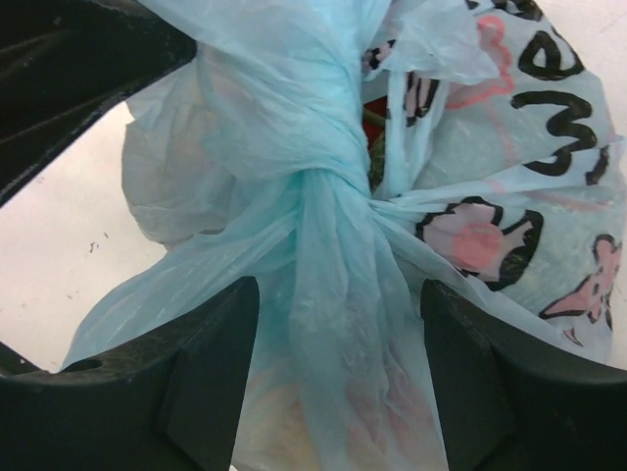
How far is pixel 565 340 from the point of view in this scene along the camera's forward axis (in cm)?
14.8

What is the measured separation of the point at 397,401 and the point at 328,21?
11.9 centimetres

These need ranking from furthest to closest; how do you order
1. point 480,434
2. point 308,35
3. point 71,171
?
1. point 71,171
2. point 308,35
3. point 480,434

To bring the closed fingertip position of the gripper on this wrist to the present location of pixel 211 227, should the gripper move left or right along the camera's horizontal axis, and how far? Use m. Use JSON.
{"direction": "left", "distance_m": 0.046}

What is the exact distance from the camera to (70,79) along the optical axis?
0.099m

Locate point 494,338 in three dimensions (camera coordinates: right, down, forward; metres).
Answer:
(0.038, 0.021, 0.086)

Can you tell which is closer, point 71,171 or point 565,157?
point 565,157

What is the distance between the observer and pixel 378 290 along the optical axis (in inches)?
5.00

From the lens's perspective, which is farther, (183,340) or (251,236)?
(251,236)

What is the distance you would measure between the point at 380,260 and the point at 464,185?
36 millimetres

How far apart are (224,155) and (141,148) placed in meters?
0.045

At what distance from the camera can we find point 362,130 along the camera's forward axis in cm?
13.6

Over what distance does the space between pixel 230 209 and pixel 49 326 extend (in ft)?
0.962

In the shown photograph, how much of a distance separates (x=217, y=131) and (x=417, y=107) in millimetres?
62

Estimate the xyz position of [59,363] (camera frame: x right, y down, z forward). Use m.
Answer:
(-0.204, 0.103, 0.356)

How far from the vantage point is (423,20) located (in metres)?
0.128

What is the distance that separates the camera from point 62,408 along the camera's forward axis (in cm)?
4.8

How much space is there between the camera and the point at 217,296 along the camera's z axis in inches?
4.82

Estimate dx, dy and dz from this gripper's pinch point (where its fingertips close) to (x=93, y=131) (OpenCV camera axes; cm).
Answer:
(-19.0, -10.4, 21.5)

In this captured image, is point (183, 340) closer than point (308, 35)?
Yes

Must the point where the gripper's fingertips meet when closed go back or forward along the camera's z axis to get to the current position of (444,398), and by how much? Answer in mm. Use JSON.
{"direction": "back", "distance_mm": 39}

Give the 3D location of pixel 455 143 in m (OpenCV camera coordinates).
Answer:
(0.047, -0.030, 0.138)

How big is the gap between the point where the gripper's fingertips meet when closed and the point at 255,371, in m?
0.041

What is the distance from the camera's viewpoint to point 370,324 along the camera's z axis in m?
0.128

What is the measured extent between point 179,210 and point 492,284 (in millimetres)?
114

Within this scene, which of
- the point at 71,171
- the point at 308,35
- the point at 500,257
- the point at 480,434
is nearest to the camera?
the point at 480,434

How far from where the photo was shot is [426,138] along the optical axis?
0.436ft
